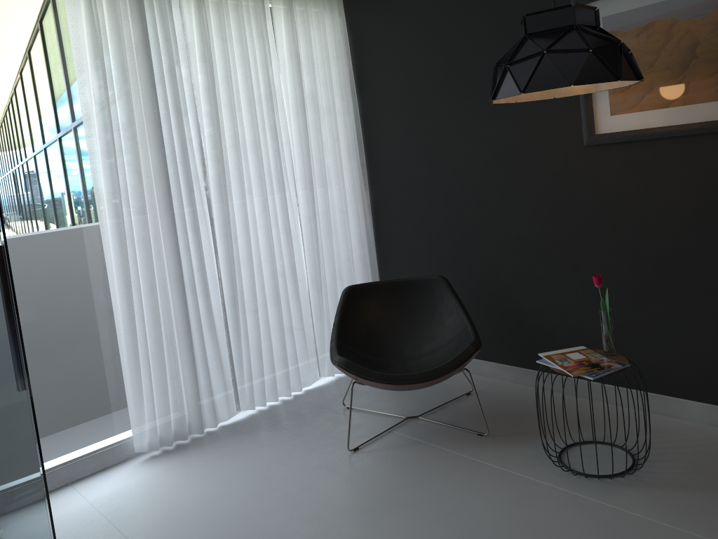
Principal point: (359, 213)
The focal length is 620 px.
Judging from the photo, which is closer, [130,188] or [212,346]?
[130,188]

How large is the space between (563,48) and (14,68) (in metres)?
2.48

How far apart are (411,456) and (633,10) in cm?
230

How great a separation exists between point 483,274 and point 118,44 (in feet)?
7.77

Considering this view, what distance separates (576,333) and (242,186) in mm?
2012

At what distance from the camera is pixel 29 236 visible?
9.76 ft

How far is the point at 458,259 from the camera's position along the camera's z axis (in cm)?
381

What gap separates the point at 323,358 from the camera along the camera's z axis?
13.1 ft

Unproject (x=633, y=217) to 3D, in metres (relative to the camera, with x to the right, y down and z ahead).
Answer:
(1.32, 0.02, 2.97)

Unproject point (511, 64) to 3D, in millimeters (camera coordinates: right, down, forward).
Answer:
(589, -576, 2393)

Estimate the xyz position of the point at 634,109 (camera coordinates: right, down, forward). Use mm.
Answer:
(1285, -490, 2891)

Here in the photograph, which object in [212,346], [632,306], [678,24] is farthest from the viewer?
[212,346]

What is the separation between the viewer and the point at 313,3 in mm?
4017

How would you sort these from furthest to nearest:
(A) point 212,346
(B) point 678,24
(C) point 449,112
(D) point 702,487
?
(C) point 449,112, (A) point 212,346, (B) point 678,24, (D) point 702,487

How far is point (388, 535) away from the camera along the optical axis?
231 cm

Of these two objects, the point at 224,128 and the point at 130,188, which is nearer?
the point at 130,188

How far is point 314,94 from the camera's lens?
396 cm

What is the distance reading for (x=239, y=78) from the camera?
3663 mm

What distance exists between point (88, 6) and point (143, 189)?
36.5 inches

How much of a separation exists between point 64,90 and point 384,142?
1.95 metres

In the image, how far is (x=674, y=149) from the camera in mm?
2790

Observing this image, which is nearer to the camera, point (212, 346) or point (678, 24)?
point (678, 24)

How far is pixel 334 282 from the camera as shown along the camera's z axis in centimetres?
405
